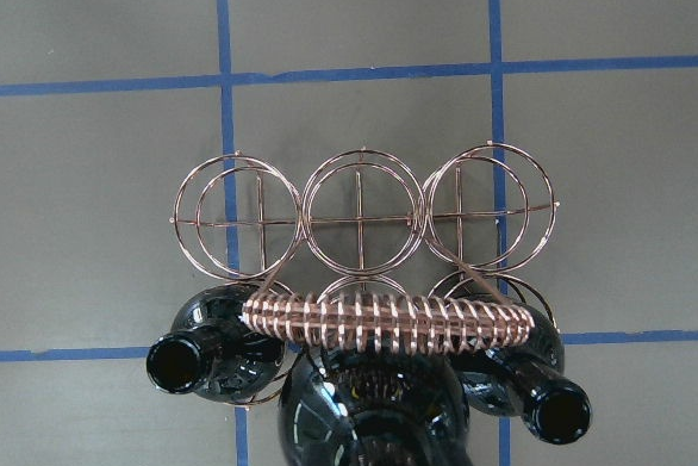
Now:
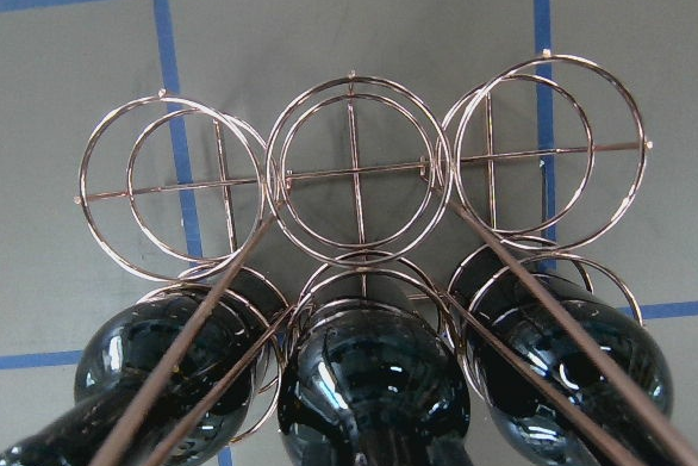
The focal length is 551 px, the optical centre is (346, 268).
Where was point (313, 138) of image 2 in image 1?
[329, 194]
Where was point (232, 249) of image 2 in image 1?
[264, 269]
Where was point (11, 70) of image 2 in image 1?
[111, 133]
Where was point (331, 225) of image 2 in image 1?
[339, 257]
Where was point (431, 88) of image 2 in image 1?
[417, 162]
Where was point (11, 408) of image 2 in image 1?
[73, 392]
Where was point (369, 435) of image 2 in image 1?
moved
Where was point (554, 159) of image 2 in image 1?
[506, 218]
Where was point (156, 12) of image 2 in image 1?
[222, 99]
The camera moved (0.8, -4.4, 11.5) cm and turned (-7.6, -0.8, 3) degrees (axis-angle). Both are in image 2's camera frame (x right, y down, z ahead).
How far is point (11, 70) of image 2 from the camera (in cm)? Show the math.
Same point in image 1: (111, 133)
Lens distortion: small
With the camera's turn undone = (111, 133) rotated by (7.6, 0.8, -3) degrees = (102, 67)
Shift in x = 102 − 11 = 91 px
Pixels from centre = 102 − 346 = -244 px
Depth = (focal length × move right − pixels from centre × move ahead) ÷ shift = (551 × 0.8 − (-244) × 11.5) ÷ 91 = (440.8 − (-2806)) ÷ 91 = 3246.8 ÷ 91 = 35.7 cm
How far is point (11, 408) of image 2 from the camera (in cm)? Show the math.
Same point in image 1: (73, 392)
Lens distortion: small
With the camera's turn undone = (73, 392) rotated by (7.6, 0.8, -3) degrees = (93, 330)
Shift in x = 93 − 11 = 82 px
Pixels from centre = 93 − 346 = -253 px
Depth = (focal length × move right − pixels from centre × move ahead) ÷ shift = (551 × 0.8 − (-253) × 11.5) ÷ 82 = (440.8 − (-2909.5)) ÷ 82 = 3350.3 ÷ 82 = 40.9 cm
